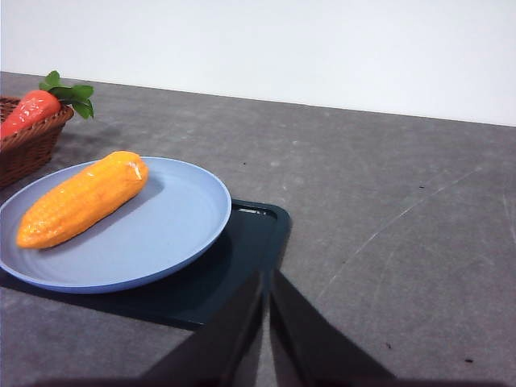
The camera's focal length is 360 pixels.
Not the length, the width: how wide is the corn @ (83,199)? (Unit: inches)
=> 1.8 inches, roughly.
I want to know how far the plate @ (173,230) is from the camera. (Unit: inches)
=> Depth: 13.4 inches.
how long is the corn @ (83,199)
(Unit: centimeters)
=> Probably 13.1 centimeters.
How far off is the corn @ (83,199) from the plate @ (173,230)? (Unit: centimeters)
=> About 8.1 centimeters, straight-line.
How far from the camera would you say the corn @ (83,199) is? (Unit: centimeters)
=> 31.3 centimeters or so.
